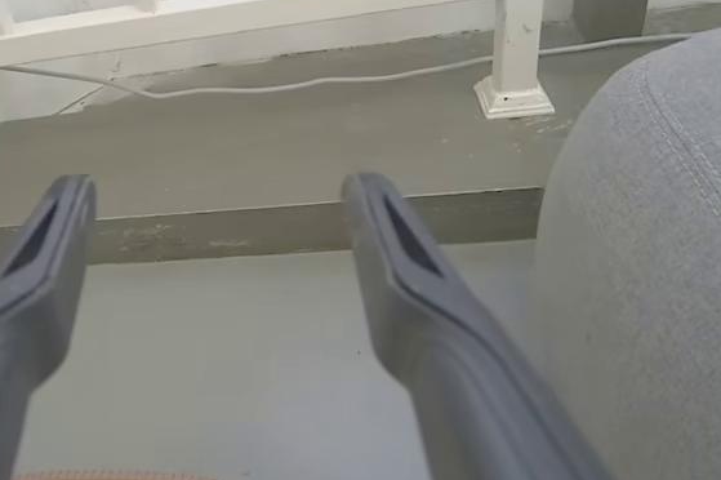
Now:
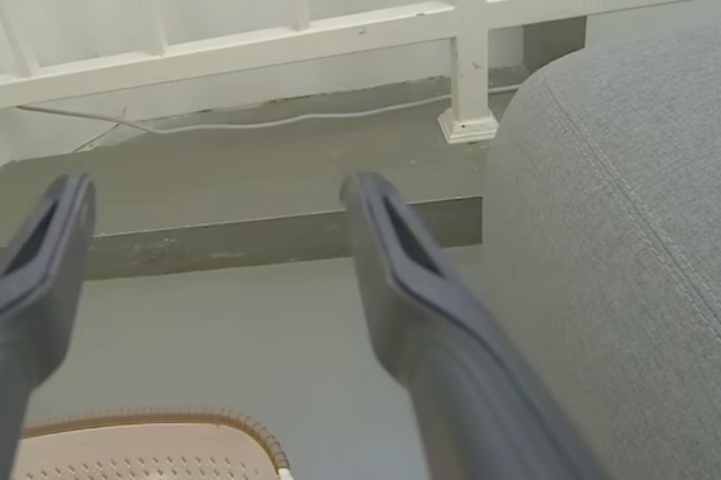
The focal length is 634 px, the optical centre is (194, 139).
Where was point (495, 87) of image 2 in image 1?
[546, 49]
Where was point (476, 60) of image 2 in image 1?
[528, 22]
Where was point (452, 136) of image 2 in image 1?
[491, 109]
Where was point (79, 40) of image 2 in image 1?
out of view
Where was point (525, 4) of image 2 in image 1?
out of view
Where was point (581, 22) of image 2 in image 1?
out of view
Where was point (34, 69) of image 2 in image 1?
[9, 26]
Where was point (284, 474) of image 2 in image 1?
out of view
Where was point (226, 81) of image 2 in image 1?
[232, 35]
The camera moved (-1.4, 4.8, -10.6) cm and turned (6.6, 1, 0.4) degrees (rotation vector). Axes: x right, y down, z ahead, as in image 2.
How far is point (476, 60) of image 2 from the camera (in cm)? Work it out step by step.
In image 1: (528, 22)
Lens distortion: small
Without the rotation = (528, 22) rotated by (-6.6, -1, -0.4) degrees = (509, 95)
Disparity in y = 95 − 60 = 35 px
Pixels from centre = 95 − 139 = -44 px
Depth = (focal length × move down − pixels from centre × move ahead) / disparity = (634 × 4.8 − (-44) × (-10.6)) / 35 = (3043.2 − 466.4) / 35 = 2576.8 / 35 = 73.6 cm
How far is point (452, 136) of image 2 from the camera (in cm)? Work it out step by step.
In image 1: (491, 109)
Lens distortion: small
Without the rotation = (491, 109) rotated by (-6.6, -1, -0.4) degrees = (478, 180)
Disparity in y = 180 − 136 = 44 px
Pixels from centre = 180 − 139 = 41 px
Depth = (focal length × move down − pixels from centre × move ahead) / disparity = (634 × 4.8 − 41 × (-10.6)) / 44 = (3043.2 − (-434.6)) / 44 = 3477.8 / 44 = 79.0 cm
